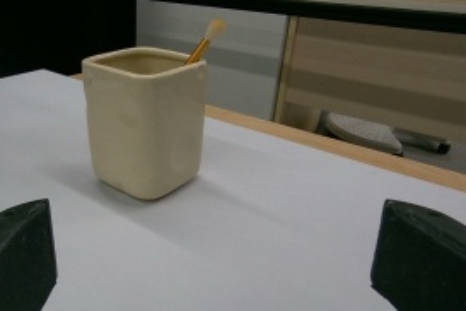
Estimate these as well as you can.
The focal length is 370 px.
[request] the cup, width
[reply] Approx. 3.7 inches.
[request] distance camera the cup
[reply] Approx. 10.5 inches.
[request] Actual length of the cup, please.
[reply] Approx. 5.4 inches.
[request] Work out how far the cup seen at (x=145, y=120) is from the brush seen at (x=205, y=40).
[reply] Approx. 3.3 inches.
